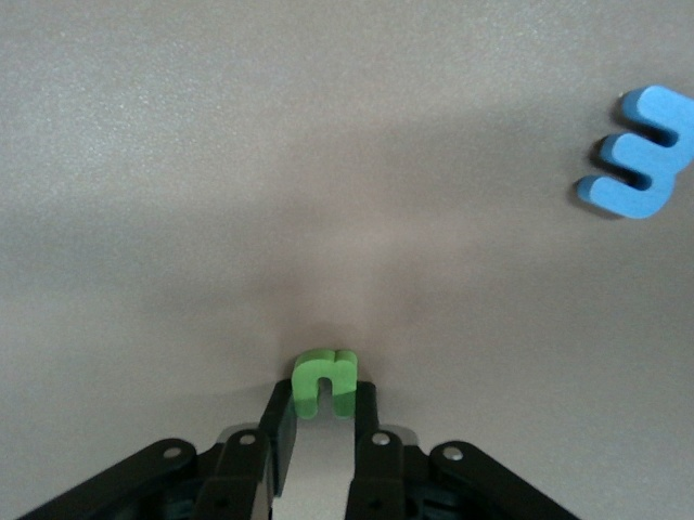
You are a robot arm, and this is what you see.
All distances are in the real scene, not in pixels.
> How far from point [343, 284] is point [310, 502]?
94 mm
> In this picture, how far from the camera is point [310, 502]?
168 mm
> i need the depth for point [91, 468]
164 mm
